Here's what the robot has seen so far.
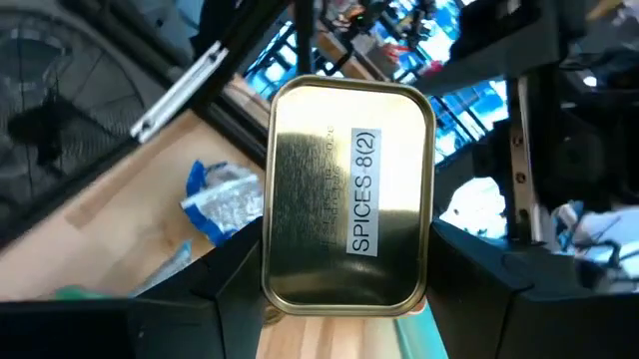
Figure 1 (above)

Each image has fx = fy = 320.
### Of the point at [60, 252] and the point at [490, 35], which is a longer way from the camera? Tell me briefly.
Looks like the point at [60, 252].

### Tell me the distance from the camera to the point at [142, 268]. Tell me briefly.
Roughly 28.9 centimeters.

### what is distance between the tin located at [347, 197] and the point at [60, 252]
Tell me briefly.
27.3 centimeters

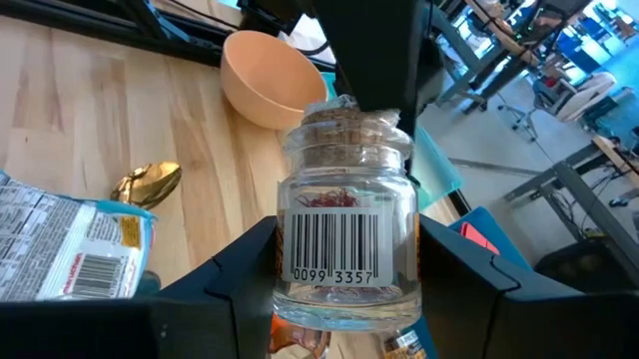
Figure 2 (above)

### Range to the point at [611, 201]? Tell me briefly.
Around 270.5 centimeters.

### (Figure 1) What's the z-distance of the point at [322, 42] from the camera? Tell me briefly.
137.6 centimeters or so.

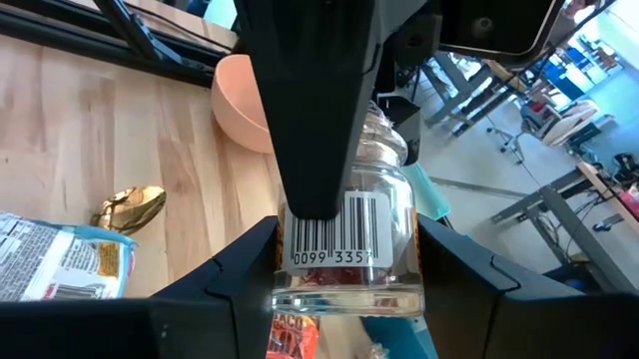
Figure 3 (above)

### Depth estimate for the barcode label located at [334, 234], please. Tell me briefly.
About 7.9 centimeters from the camera.

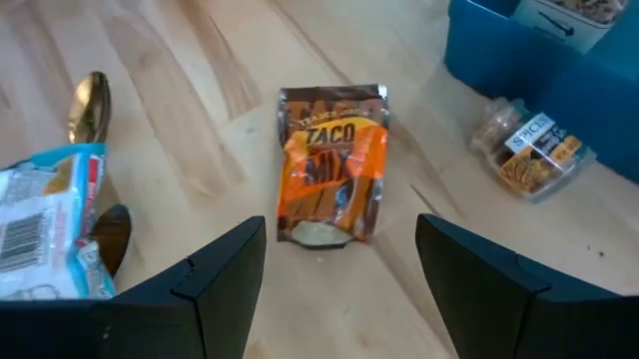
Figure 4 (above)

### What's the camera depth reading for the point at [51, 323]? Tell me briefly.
About 3.4 centimeters from the camera.

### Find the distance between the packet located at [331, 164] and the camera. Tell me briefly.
19.9 centimeters, roughly.

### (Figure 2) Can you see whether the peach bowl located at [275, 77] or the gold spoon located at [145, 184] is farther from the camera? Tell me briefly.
The peach bowl is farther.

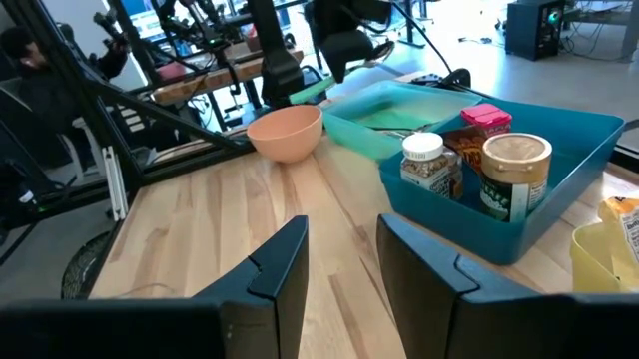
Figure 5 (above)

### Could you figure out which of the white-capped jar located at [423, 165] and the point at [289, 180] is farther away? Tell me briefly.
I'd go with the point at [289, 180].

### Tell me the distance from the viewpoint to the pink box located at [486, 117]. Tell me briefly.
43.6 centimeters from the camera.

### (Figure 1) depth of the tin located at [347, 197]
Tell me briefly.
8.9 centimeters from the camera.

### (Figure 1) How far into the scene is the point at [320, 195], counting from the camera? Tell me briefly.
Roughly 8.8 centimeters from the viewpoint.

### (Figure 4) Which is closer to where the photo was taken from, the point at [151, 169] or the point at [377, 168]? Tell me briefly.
It's the point at [377, 168].

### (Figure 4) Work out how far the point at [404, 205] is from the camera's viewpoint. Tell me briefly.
20.9 centimeters from the camera.

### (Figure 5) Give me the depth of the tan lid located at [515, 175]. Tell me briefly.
I'd estimate 29.9 centimeters.

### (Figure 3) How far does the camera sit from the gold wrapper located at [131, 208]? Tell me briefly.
Somewhere near 28.7 centimeters.

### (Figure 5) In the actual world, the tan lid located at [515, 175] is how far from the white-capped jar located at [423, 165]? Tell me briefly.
They're about 9.2 centimeters apart.

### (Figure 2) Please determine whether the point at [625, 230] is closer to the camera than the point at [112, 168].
no

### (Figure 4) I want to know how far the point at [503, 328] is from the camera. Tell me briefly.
It's roughly 6.5 centimeters from the lens.

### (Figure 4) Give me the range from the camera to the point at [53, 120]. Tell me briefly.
The camera is 26.6 centimeters from the point at [53, 120].

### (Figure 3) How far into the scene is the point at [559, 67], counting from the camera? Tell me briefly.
It's 423.8 centimeters away.

